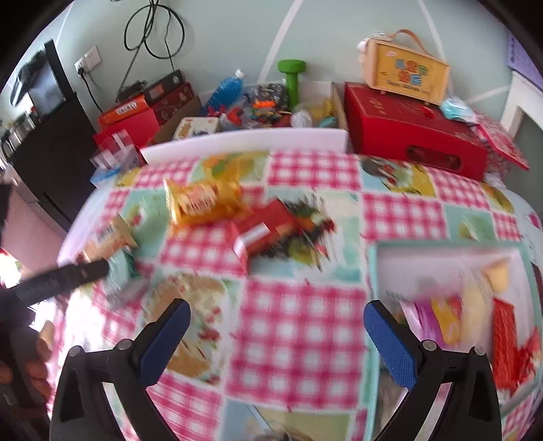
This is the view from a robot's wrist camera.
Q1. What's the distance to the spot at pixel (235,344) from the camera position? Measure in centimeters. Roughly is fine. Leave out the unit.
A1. 18

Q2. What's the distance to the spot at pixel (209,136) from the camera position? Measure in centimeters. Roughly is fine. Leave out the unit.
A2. 32

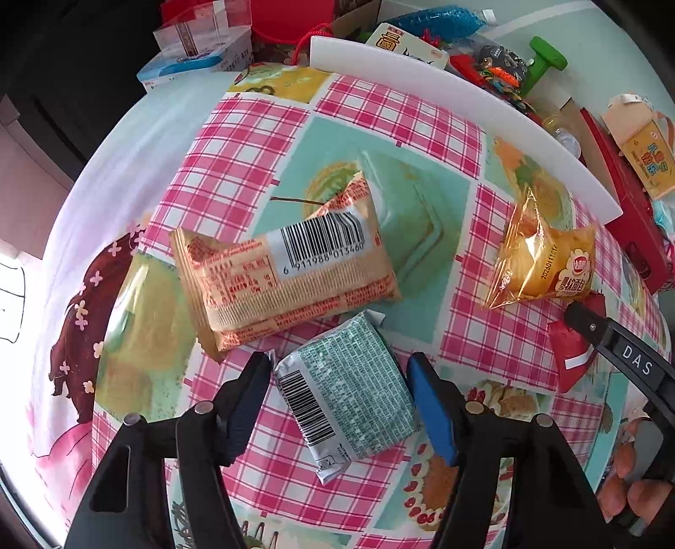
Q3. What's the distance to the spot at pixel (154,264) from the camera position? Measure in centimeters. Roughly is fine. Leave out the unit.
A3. 13

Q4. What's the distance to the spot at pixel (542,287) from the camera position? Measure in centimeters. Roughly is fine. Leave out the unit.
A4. 11

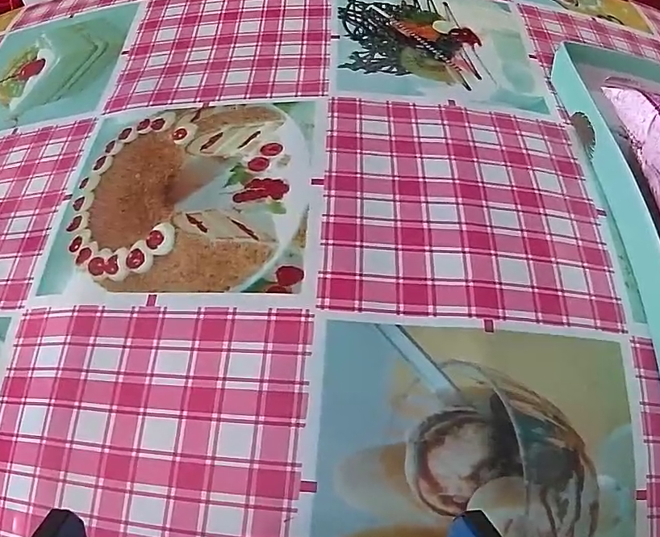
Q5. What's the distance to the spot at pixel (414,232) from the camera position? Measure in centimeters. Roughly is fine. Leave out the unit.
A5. 20

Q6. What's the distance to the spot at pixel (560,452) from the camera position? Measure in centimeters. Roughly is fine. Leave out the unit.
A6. 15

